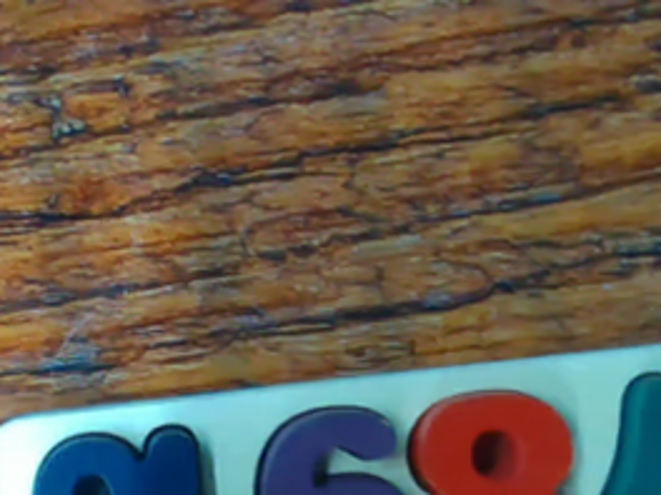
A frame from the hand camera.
* **the surface at (502, 156) distance from lens:** 0.293 metres
* **the surface at (642, 231) distance from lens:** 0.299 metres
* **the surface at (138, 163) distance from lens:** 0.280 metres
* **the surface at (83, 71) distance from lens:** 0.278 metres
* **the surface at (141, 256) distance from lens:** 0.280 metres
* **the surface at (281, 51) distance from lens:** 0.285 metres
